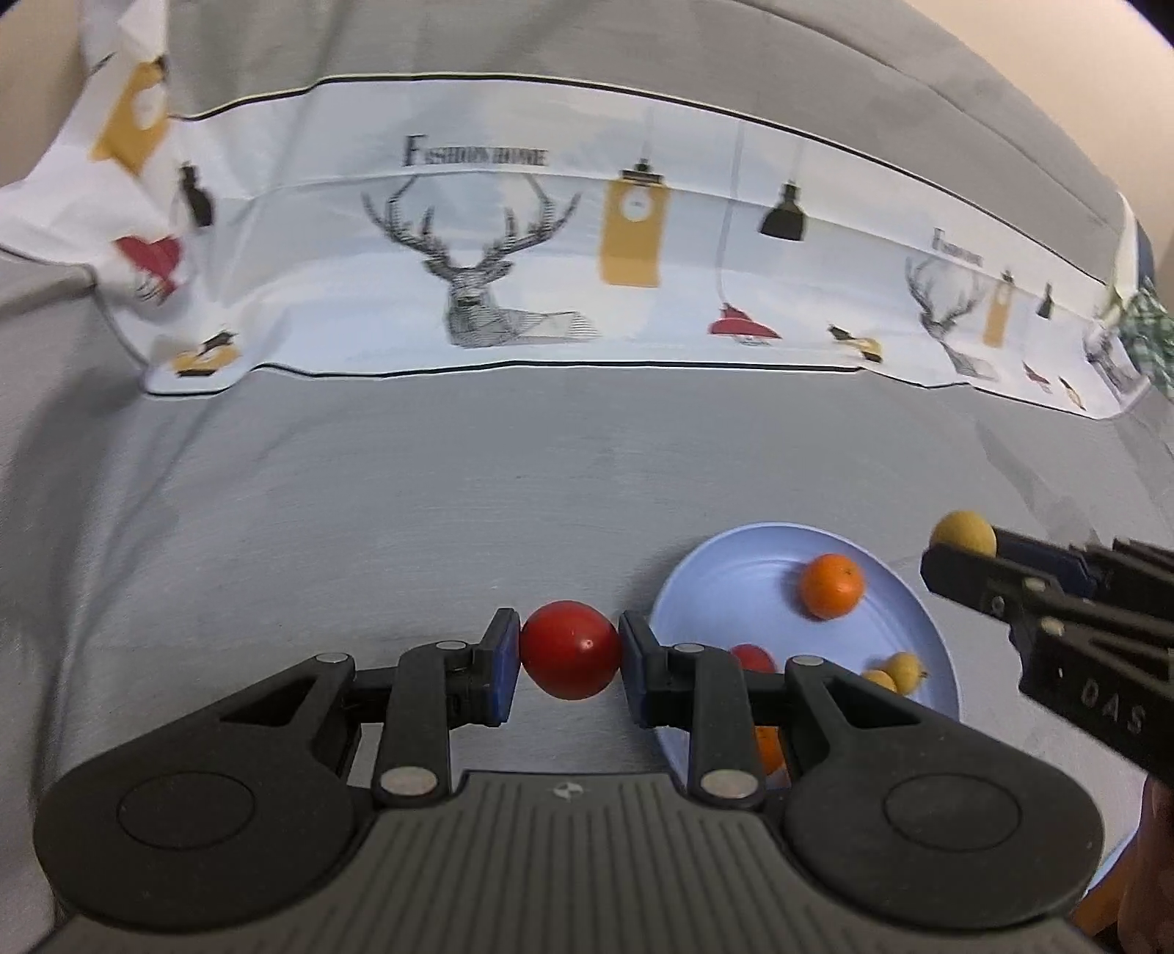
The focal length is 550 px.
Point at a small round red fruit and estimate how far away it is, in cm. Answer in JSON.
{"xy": [569, 643], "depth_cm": 14.0}
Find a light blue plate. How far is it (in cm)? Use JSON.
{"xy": [731, 594], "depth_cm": 30.3}
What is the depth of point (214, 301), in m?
0.405
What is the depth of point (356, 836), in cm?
5.0
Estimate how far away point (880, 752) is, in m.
0.061
